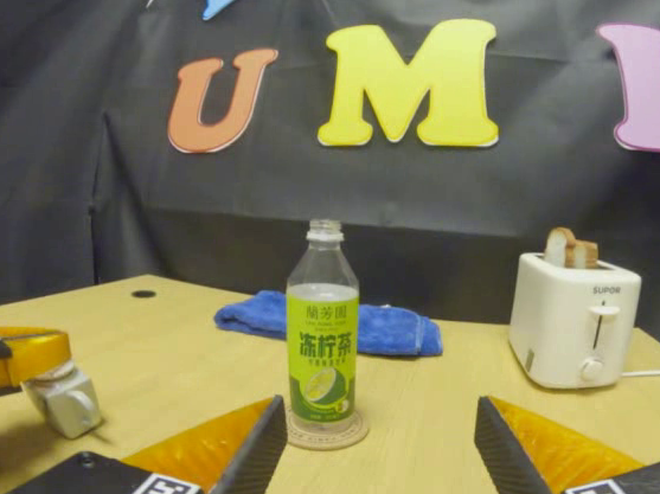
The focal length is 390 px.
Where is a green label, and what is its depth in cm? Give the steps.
Pixel: (320, 320)
Opposite edges: (288, 358), (354, 358)
Apparent size = 354 − 288 = 66 px
Physical size ≈ 5.0 cm
Depth = focal length × physical size / apparent size = 390 × 5.0 / 66 = 29.5 cm
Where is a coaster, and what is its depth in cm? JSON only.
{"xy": [341, 438], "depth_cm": 28.5}
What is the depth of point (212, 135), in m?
0.774
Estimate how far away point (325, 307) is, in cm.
27.2
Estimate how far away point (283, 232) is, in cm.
75.8
